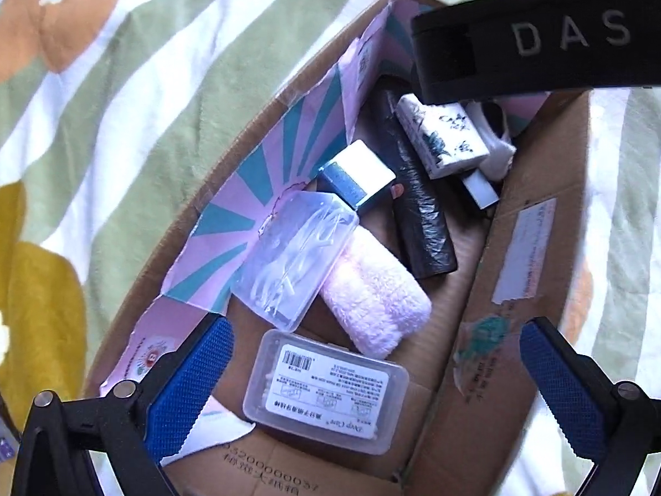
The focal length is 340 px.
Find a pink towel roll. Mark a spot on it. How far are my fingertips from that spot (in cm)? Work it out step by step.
Where the fingertips would meet: pixel (378, 311), depth: about 13.1 cm
Pink towel roll: pixel (375, 292), depth: about 19.3 cm
Ahead = object depth - fingertip depth = 19.3 - 13.1 = 6.2 cm
Right of the fingertips: about -0.2 cm
Down from the fingertips: about 0.5 cm
Total distance = sqrt(ahead^2 + right^2 + down^2) = sqrt(6.2^2 + (-0.2)^2 + 0.5^2) = 6.2 cm
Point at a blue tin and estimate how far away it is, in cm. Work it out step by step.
Location: (358, 173)
Edge pixels: (334, 156), (378, 201)
Apparent span = sqrt((378 - 334)^2 + (201 - 156)^2) = 63 px
True span: about 4.1 cm
Distance from the camera = focal length * true span / apparent span = 340 * 4.1 / 63 = 22.1 cm
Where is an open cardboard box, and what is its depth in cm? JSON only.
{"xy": [488, 325], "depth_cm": 18.5}
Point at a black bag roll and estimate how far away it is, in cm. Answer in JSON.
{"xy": [419, 214], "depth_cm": 23.1}
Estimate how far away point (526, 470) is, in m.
0.19
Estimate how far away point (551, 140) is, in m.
0.23
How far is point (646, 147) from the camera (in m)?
0.31
